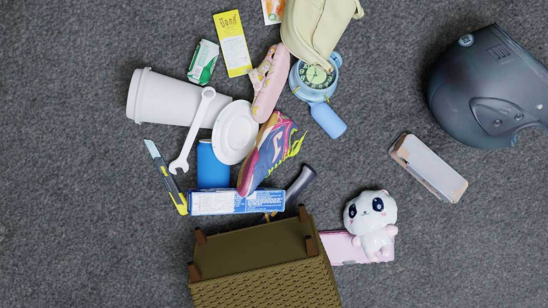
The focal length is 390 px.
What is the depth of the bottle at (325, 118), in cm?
96.6
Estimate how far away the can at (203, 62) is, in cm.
92.6
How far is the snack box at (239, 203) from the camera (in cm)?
91.3
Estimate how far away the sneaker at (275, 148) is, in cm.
90.7
